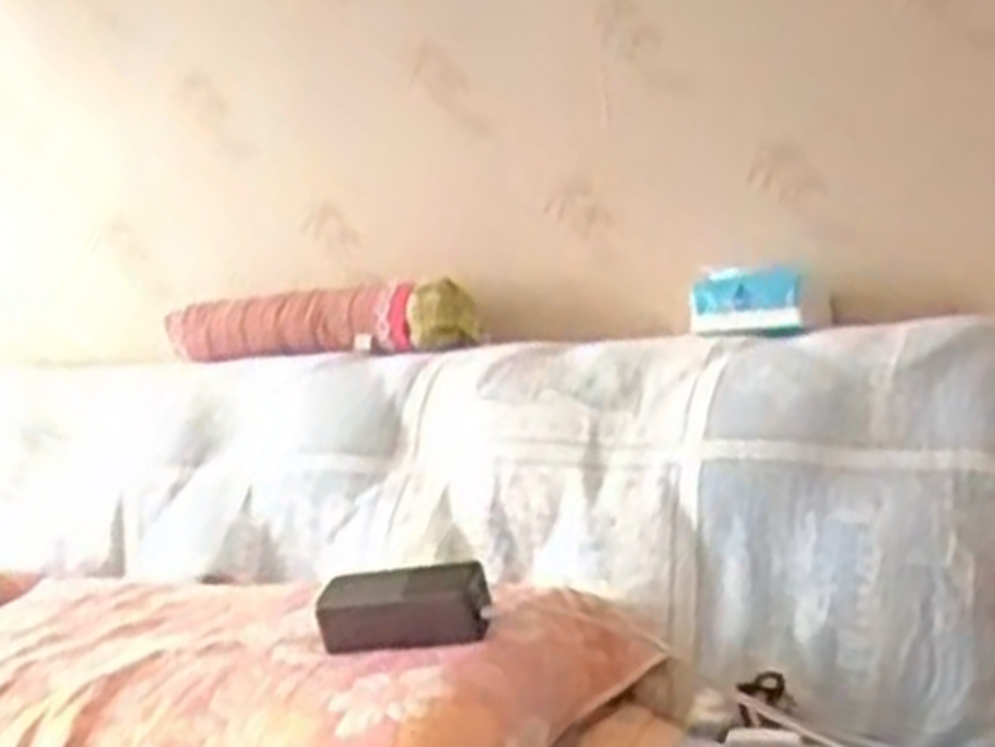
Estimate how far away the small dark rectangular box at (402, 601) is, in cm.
109.3
